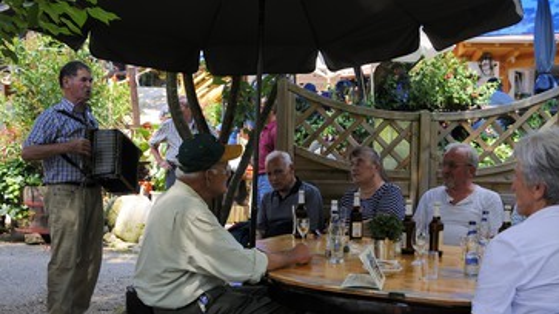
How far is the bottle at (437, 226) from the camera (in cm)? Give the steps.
Edges: (437, 202), (434, 252)
True size ≈ 24.6 cm
Size in the image = √((437 - 434)² + (252 - 202)²) = 50 px
Focal length ≈ 680 px
Distance from the camera = focal length × true size / size in the image = 680 × 24.6 / 50 = 334.6 cm
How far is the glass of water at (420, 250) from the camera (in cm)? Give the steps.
Edges: (421, 232), (418, 266)
True size ≈ 14.8 cm
Size in the image = √((421 - 418)² + (266 - 232)²) = 34 px
Distance from the camera = focal length × true size / size in the image = 680 × 14.8 / 34 = 296.0 cm
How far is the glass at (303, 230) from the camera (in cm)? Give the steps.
Edges: (302, 218), (303, 240)
True size ≈ 11.3 cm
Size in the image = √((303 - 302)² + (240 - 218)²) = 22 px
Distance from the camera = focal length × true size / size in the image = 680 × 11.3 / 22 = 349.3 cm
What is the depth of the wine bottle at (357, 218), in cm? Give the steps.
Edges: (356, 191), (356, 239)
True size ≈ 27.0 cm
Size in the image = 239 - 191 = 48 px
Distance from the camera = focal length × true size / size in the image = 680 × 27.0 / 48 = 382.5 cm
